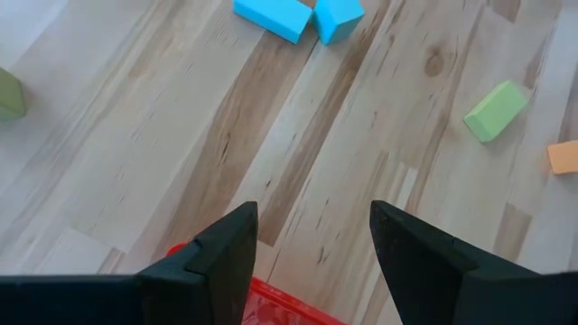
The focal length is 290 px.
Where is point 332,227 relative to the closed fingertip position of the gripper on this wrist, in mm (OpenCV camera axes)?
(23, 31, 123)

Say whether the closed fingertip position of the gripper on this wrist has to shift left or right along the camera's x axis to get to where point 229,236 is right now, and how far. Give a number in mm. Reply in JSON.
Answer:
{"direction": "left", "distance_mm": 26}

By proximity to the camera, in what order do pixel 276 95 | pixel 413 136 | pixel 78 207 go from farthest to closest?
pixel 413 136 → pixel 276 95 → pixel 78 207

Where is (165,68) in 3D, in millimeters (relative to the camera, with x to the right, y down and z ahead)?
(-97, -75, 225)

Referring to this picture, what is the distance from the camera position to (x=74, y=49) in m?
0.21

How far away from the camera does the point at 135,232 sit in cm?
20.2

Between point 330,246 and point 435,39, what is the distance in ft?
0.74

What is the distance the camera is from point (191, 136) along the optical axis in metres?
0.22

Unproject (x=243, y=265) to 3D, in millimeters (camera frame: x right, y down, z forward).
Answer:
(-14, 29, 84)

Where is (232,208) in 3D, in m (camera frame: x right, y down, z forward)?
(-0.044, 0.032, 0.219)

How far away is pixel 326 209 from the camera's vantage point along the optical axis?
0.23 m

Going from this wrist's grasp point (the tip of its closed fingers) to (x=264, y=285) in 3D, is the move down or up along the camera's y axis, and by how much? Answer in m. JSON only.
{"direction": "down", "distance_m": 0.047}

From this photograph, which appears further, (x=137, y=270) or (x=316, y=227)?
(x=316, y=227)

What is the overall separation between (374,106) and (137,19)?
206 millimetres

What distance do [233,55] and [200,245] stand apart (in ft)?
0.66

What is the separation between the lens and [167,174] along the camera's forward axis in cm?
21.3

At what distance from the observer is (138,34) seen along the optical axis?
0.23 metres

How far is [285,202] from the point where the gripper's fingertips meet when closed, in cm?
12.0

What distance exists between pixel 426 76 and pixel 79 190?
11.95 inches

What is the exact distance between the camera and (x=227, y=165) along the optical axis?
22.3 centimetres

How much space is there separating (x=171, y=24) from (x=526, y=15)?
0.37m

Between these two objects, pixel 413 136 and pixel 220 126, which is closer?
pixel 220 126

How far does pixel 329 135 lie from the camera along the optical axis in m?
0.24

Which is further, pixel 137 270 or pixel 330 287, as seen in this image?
pixel 330 287

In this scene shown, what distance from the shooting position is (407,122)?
26.4cm

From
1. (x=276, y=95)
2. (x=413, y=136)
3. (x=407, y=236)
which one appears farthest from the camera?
(x=413, y=136)

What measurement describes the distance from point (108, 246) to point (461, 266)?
0.697 feet
